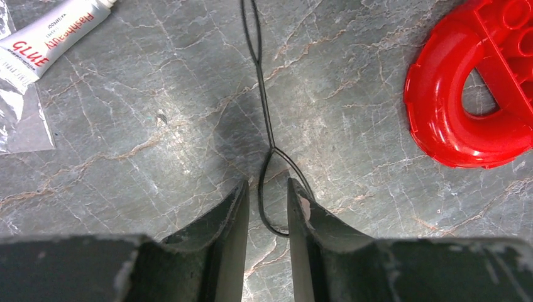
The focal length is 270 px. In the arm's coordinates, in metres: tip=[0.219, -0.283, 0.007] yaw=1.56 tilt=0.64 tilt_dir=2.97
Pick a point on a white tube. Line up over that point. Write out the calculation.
White tube: pixel (32, 48)
Spot straight below the gripper: (266, 183)
Offset right in the picture ≈ -0.101 m
Offset up in the picture ≈ 0.069 m
Picture right, in the arm's axes = (cos(yaw), sin(yaw)) = (cos(1.56), sin(1.56)) = (0.011, 1.000)
Picture up, in the arm's axes = (-sin(yaw), cos(yaw)) = (-1.000, 0.011)
Move = offset right × picture right + offset up × picture up = -0.101 × (0.011, 1.000) + 0.069 × (-1.000, 0.011) = (-0.070, -0.100) m
Goal = tip + move = (0.219, -0.283) + (-0.070, -0.100) = (0.149, -0.383) m
Length of the move = √((-0.070)² + (-0.100)²) = 0.122 m
Lined up before the move (within 0.02 m)? 0.122 ≥ 0.02, so no
